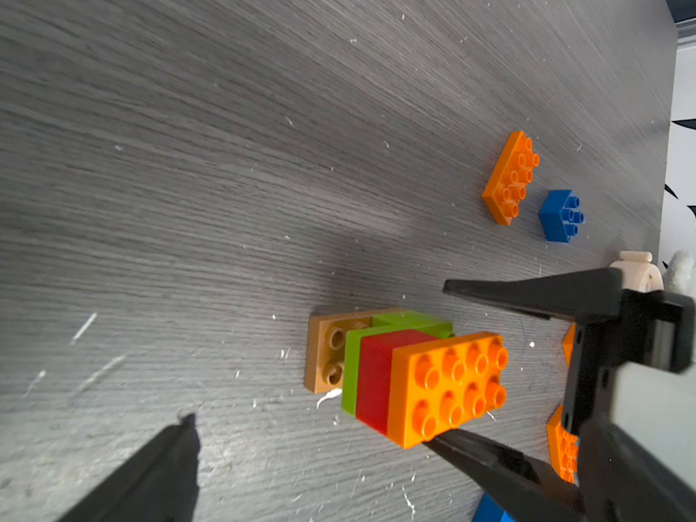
To be level with the orange oblong lego brick at (504, 192), the gripper must still advance 8 inches.
To line the gripper up with the orange oblong lego brick at (504, 192), it needs to move 3 inches to the right.
